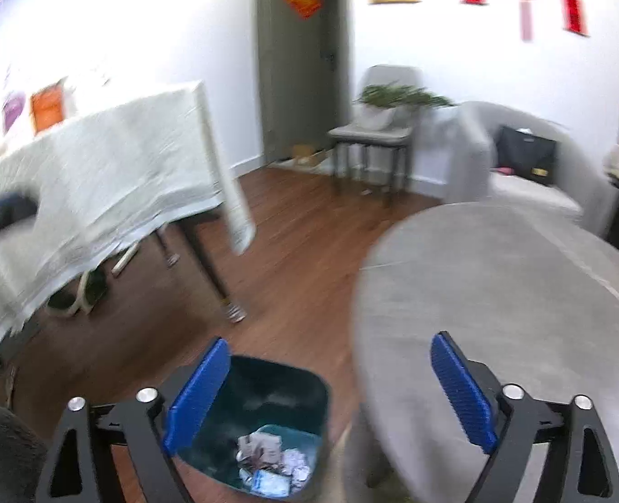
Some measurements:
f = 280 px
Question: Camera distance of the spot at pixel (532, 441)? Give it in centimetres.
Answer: 4.1 cm

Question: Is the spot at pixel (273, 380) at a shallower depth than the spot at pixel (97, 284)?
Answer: yes

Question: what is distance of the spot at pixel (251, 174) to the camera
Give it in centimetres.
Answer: 221.9 cm

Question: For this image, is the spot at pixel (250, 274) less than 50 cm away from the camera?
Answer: no

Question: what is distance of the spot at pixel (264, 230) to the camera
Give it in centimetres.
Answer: 140.0 cm

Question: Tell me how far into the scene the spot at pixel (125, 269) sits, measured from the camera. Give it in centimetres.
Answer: 120.1 cm

